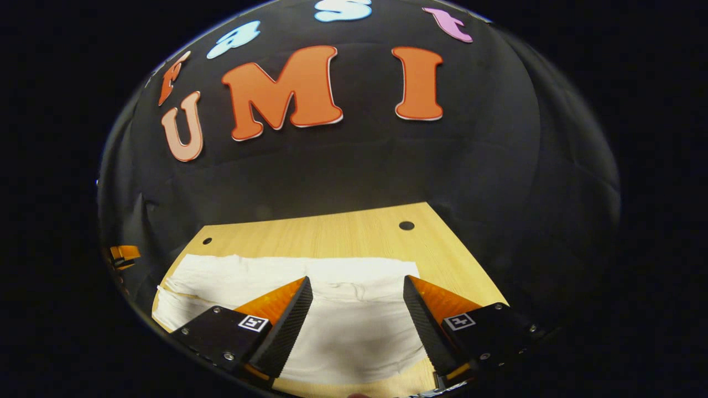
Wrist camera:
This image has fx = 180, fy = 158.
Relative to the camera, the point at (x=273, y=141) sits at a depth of 44.9cm.
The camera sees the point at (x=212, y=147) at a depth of 41.8cm.
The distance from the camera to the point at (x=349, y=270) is 42.9cm.
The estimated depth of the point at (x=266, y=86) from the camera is 33.2cm.
